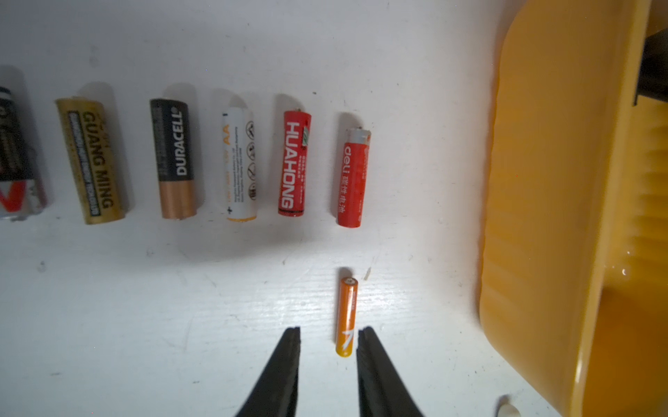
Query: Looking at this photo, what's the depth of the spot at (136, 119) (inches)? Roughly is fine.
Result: roughly 4 inches
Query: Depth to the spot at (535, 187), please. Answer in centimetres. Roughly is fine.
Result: roughly 11 centimetres
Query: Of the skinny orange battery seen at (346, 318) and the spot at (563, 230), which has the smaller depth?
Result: the spot at (563, 230)
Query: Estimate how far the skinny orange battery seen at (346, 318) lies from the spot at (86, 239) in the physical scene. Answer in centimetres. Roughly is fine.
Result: roughly 13 centimetres
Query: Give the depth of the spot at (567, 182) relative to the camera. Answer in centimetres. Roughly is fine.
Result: roughly 10 centimetres
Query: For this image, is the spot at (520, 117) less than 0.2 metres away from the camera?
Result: yes
